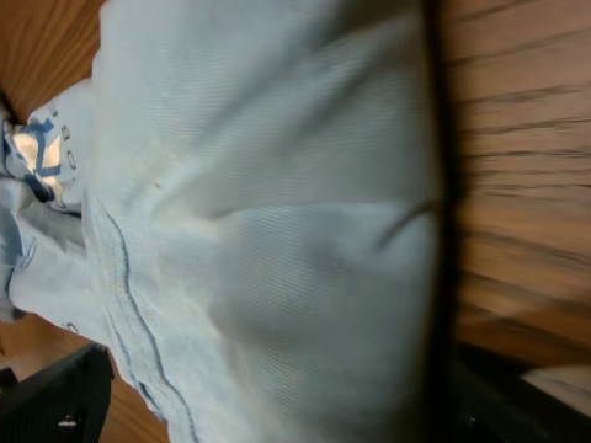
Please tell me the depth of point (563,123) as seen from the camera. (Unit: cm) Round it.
8 centimetres

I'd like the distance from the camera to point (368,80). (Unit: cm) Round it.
7 centimetres

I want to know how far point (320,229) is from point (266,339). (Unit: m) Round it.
0.03 metres

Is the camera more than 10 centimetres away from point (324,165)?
no

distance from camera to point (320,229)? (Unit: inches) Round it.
3 inches

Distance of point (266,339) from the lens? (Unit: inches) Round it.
4 inches

